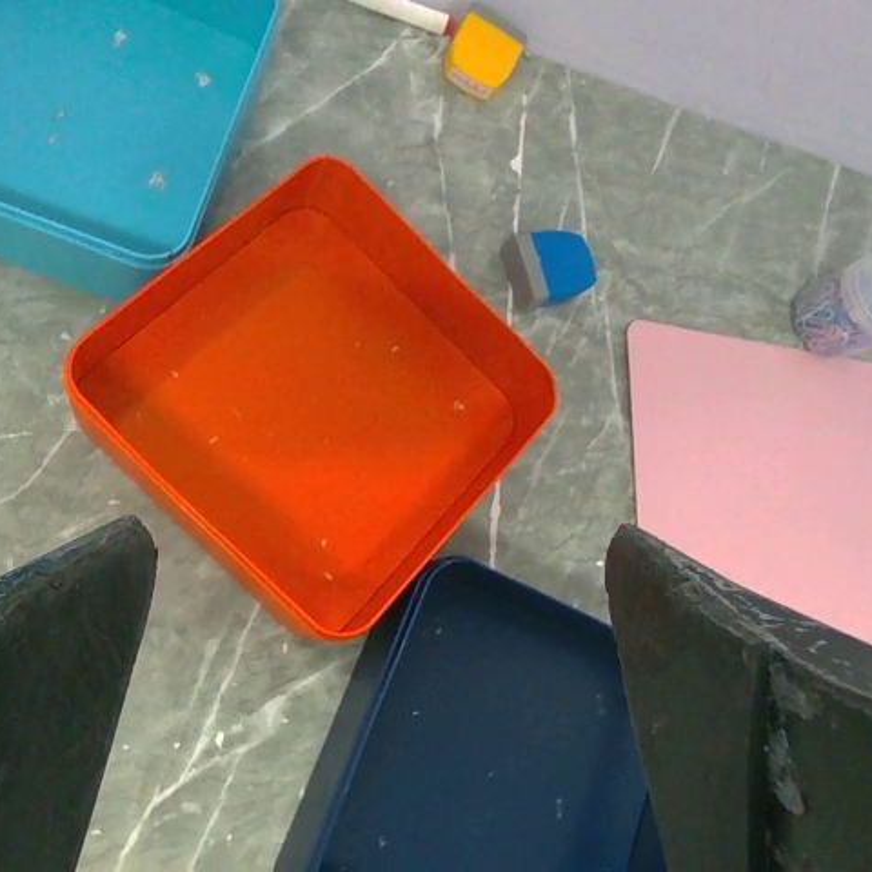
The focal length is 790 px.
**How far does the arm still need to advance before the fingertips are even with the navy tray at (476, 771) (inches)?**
2 in

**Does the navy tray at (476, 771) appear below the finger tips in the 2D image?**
yes

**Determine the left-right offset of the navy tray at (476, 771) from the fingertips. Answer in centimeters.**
right 4 cm

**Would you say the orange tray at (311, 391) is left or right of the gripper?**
left

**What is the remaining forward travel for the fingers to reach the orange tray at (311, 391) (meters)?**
0.21 m

